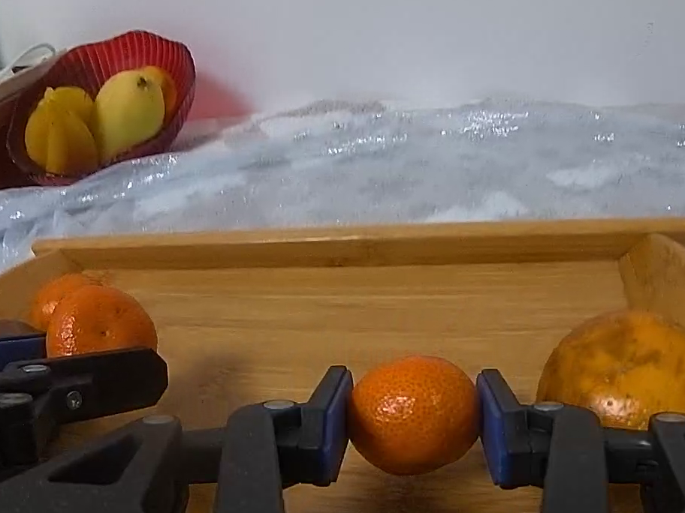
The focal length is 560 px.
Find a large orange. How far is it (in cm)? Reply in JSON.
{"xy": [414, 410], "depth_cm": 11.5}
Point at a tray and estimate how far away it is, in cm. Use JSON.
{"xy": [252, 316], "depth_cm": 23.7}
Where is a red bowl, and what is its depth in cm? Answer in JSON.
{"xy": [89, 65], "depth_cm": 54.1}
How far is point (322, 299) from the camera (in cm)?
24.1
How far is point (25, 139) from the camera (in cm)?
46.0
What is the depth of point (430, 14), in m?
0.536
